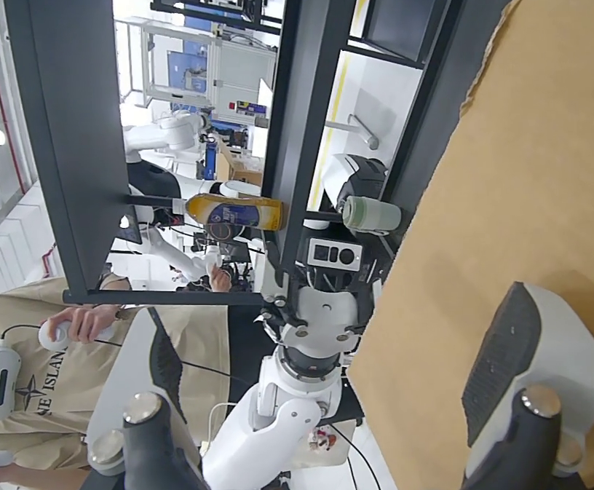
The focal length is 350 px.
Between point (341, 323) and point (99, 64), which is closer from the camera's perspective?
point (341, 323)

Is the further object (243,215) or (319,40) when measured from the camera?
(243,215)

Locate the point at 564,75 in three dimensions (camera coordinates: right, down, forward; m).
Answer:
(0.082, -0.053, 0.099)

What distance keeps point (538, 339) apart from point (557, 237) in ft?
0.139

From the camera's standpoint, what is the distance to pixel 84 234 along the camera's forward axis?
0.567m

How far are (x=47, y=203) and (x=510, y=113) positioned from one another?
0.547 meters

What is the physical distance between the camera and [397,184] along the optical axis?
92.8 cm

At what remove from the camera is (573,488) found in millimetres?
62

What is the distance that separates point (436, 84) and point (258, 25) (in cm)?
69.5

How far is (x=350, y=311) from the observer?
313 millimetres

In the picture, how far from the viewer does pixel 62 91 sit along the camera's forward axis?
48.2cm

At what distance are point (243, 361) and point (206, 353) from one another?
8.6 cm

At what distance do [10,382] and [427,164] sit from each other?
1006 millimetres

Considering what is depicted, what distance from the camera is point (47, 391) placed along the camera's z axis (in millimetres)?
769

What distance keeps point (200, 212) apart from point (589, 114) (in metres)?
0.661

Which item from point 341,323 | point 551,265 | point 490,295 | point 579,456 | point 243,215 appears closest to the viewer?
point 579,456

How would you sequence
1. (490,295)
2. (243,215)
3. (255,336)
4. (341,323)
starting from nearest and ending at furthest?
1. (490,295)
2. (341,323)
3. (243,215)
4. (255,336)

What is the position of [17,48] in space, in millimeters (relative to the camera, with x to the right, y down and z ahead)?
(-295, -206, 403)

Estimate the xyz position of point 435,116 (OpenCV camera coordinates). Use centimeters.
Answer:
(30.8, -28.7, 78.1)

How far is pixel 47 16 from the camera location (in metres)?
0.427

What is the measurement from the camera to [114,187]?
2.369 feet

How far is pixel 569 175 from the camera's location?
0.316 feet
